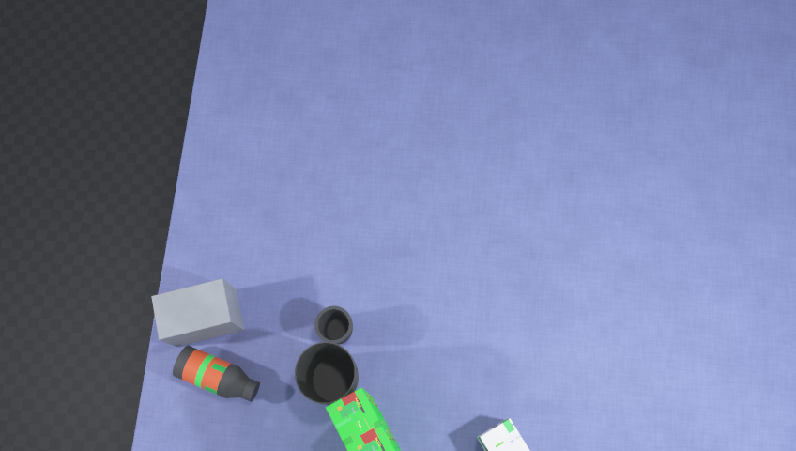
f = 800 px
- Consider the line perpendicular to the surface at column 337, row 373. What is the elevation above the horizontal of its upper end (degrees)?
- Approx. 90°
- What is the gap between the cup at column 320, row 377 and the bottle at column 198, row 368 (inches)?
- Approx. 3 inches
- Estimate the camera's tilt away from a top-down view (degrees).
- Approx. 15°
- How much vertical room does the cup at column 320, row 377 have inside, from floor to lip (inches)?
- Approx. 5 inches
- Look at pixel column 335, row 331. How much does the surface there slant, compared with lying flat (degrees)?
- Approx. 0°
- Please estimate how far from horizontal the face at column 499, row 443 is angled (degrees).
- Approx. 0°
